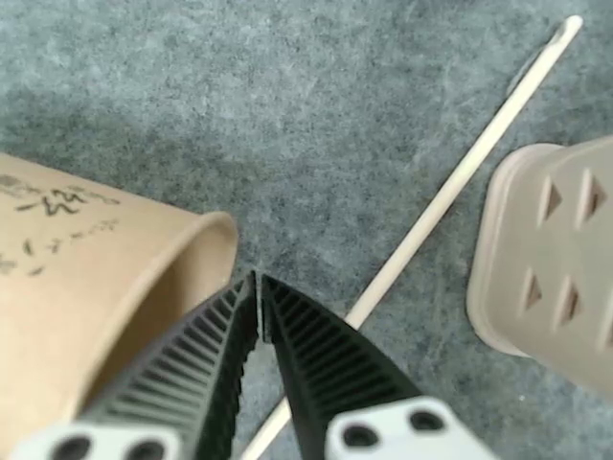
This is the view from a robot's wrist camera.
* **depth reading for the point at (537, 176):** 14.2 centimetres
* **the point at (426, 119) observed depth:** 15.1 centimetres
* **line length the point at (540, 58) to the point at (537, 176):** 4.6 centimetres
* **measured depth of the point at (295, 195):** 14.9 centimetres
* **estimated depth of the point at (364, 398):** 8.2 centimetres
